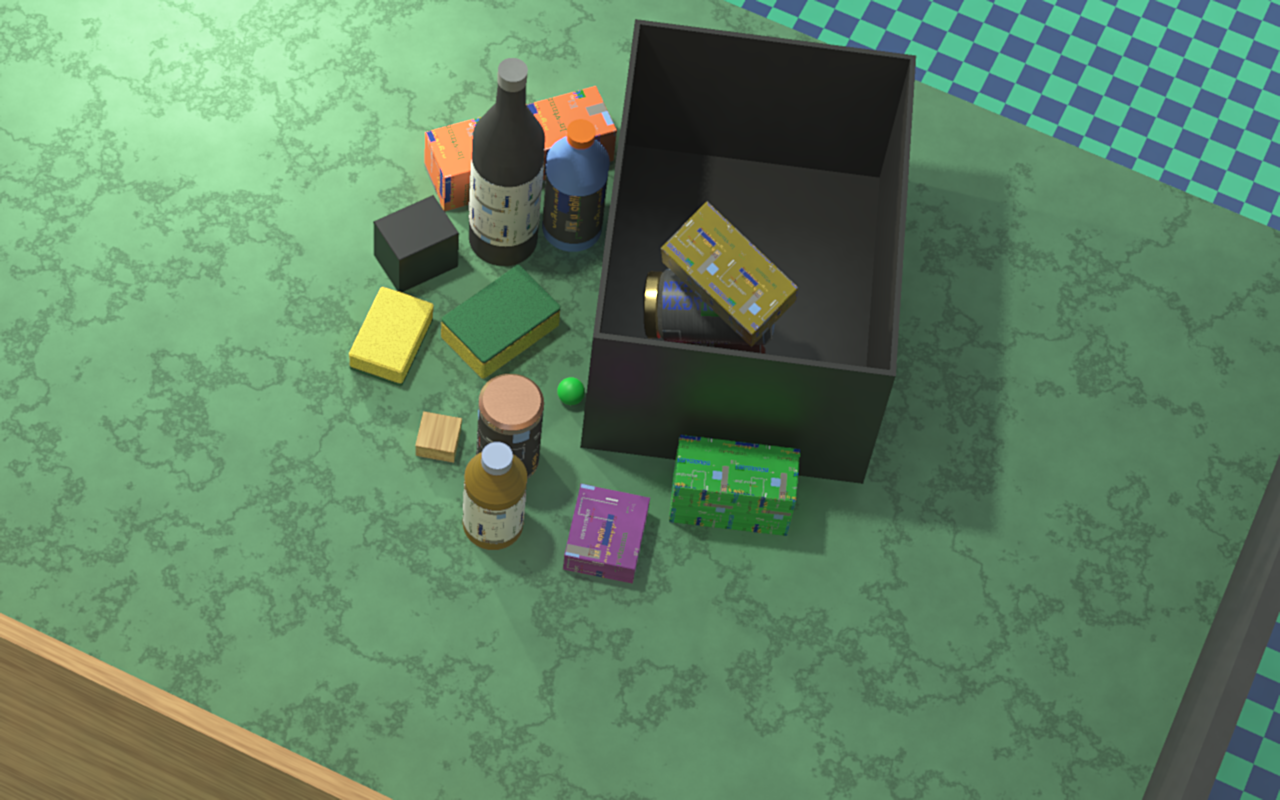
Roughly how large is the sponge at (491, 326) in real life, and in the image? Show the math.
Actual size ≈ 11.7 cm
Edge pixels: (456, 352), (544, 290)
Size in pixels = sqrt((544 - 456)^2 + (352 - 290)^2) = 108 px
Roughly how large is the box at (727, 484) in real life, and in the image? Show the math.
Actual size ≈ 12.6 cm
Edge pixels: (673, 478), (796, 493)
Size in pixels = sqrt((796 - 673)^2 + (493 - 478)^2) = 124 px
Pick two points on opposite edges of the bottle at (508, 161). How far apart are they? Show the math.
Actual size ≈ 7.5 cm
Edge pixels: (471, 160), (543, 163)
Size in pixels = sqrt((543 - 471)^2 + (163 - 160)^2) = 72 px
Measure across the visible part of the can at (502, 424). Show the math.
Actual size ≈ 6.3 cm
Edge pixels: (478, 422), (541, 428)
Size in pixels = sqrt((541 - 478)^2 + (428 - 422)^2) = 63 px
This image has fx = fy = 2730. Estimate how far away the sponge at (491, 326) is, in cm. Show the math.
Distance = focal length * actual size / size in pixels = 2730 * 11.7 / 108 = 295.7 cm
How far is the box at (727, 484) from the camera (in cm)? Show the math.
Distance = focal length * actual size / size in pixels = 2730 * 12.6 / 124 = 277.4 cm
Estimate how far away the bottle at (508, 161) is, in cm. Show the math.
Distance = focal length * actual size / size in pixels = 2730 * 7.5 / 72 = 284.4 cm
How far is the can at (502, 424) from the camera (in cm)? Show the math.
Distance = focal length * actual size / size in pixels = 2730 * 6.3 / 63 = 273.0 cm
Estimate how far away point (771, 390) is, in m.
2.730
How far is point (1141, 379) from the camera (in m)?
2.965
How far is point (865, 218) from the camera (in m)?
3.042
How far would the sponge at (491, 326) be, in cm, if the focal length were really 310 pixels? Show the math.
Distance = focal length * actual size / size in pixels = 310 * 11.7 / 108 = 33.6 cm
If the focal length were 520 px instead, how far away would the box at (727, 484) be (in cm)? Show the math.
Distance = focal length * actual size / size in pixels = 520 * 12.6 / 124 = 52.8 cm
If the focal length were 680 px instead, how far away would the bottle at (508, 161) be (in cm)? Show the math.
Distance = focal length * actual size / size in pixels = 680 * 7.5 / 72 = 70.8 cm
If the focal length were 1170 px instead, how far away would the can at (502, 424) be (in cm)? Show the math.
Distance = focal length * actual size / size in pixels = 1170 * 6.3 / 63 = 117.0 cm
